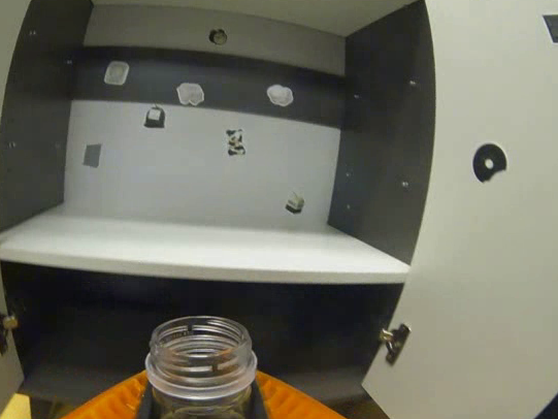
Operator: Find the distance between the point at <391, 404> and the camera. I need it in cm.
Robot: Roughly 31.1cm
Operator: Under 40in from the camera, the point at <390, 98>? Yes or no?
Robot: Yes
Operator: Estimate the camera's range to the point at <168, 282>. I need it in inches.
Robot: Roughly 21.5in
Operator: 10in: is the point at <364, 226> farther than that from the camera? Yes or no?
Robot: Yes
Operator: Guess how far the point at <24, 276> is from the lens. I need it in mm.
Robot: Roughly 289mm
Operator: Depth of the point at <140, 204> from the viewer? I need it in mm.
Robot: Roughly 519mm
